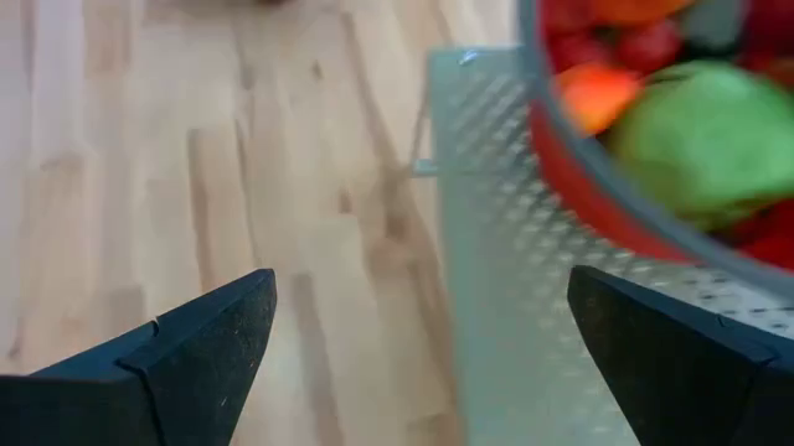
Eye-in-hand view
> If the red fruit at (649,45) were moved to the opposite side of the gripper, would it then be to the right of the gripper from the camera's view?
No
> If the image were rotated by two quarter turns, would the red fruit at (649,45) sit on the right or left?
Left
